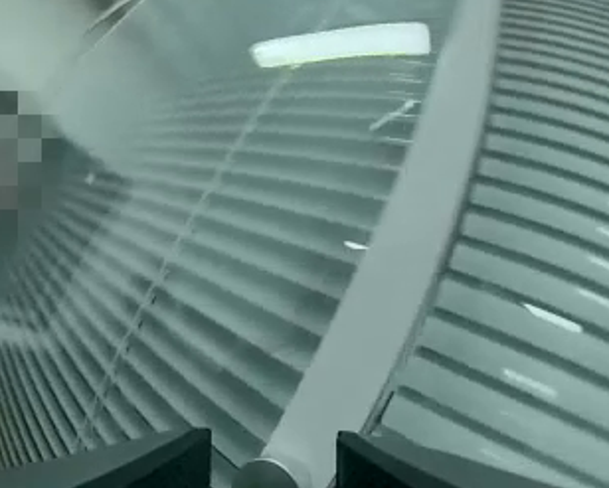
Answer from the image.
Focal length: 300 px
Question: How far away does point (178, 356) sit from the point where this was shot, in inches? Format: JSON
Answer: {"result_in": 7}

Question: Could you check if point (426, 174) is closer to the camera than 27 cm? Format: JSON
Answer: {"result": true}

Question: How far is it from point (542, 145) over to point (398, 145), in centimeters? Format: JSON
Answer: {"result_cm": 8}

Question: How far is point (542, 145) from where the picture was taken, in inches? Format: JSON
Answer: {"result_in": 6}

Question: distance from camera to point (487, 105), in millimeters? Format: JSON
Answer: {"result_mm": 161}

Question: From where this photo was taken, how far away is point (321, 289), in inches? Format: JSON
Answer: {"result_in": 6}

